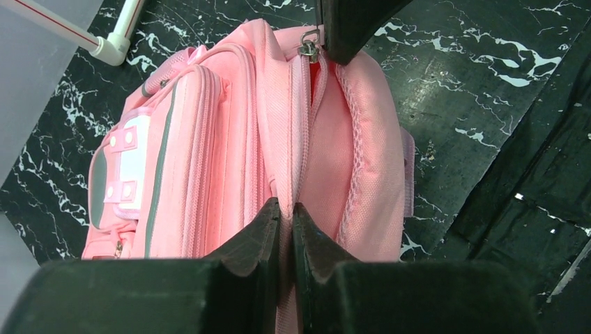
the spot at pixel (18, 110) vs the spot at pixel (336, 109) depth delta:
41 cm
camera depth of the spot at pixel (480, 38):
31 cm
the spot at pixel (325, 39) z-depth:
15 cm
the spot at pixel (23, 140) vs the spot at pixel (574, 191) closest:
the spot at pixel (574, 191)
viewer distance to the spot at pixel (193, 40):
46 cm
